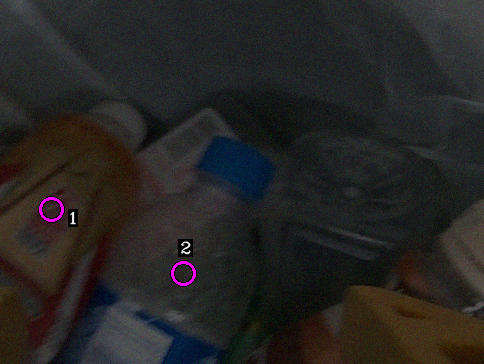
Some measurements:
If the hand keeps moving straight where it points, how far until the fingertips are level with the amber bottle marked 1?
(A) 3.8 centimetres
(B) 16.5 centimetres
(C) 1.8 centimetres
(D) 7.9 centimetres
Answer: D
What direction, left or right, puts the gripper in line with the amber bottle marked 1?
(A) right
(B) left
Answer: B
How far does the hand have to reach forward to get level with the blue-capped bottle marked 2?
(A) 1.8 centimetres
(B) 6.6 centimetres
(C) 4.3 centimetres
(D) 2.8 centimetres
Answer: B
